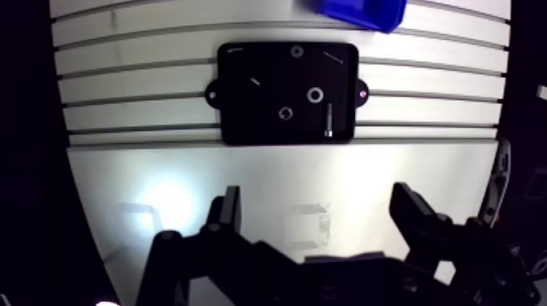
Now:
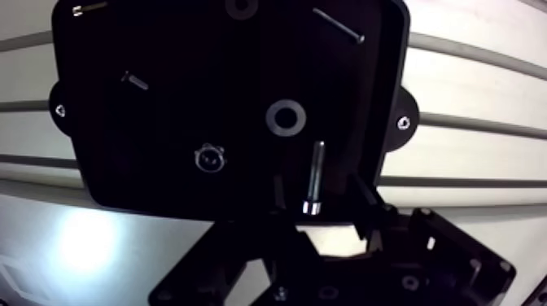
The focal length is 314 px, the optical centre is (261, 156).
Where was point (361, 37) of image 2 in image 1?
[341, 61]
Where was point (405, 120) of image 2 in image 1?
[363, 92]
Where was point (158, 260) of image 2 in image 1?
[251, 177]
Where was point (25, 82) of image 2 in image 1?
[187, 82]
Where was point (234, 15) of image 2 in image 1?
[294, 55]
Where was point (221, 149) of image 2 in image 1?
[290, 109]
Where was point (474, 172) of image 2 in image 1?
[404, 117]
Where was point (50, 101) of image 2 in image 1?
[205, 91]
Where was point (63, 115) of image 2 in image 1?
[212, 97]
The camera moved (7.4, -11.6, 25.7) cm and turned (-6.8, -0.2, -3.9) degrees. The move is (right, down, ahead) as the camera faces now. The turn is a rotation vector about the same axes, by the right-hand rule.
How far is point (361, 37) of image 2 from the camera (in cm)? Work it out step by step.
Match in image 1: (341, 61)
Lens distortion: too large to triangulate
Depth ≈ 15.2 cm
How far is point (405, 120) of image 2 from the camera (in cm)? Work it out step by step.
Match in image 1: (363, 92)
Lens distortion: too large to triangulate
Depth ≈ 17.6 cm
